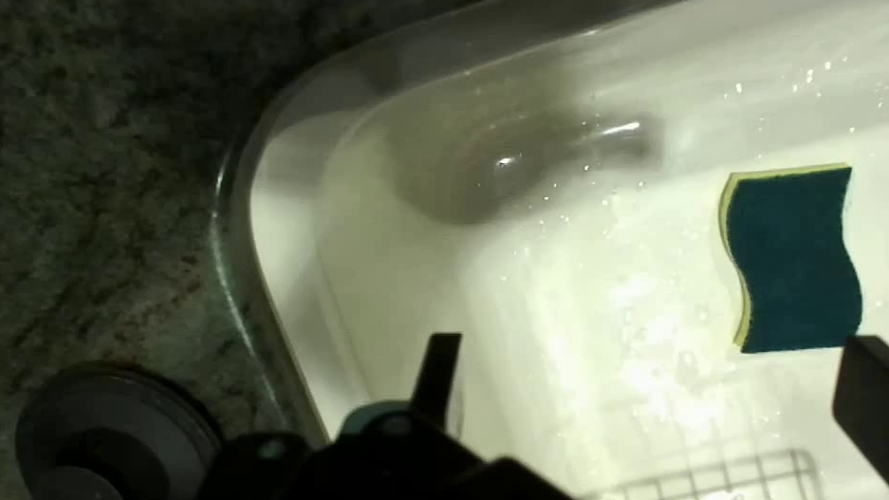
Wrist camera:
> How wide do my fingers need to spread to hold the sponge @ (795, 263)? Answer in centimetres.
7.1cm
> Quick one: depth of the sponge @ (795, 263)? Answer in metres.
0.446m
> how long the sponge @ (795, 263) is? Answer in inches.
4.8in
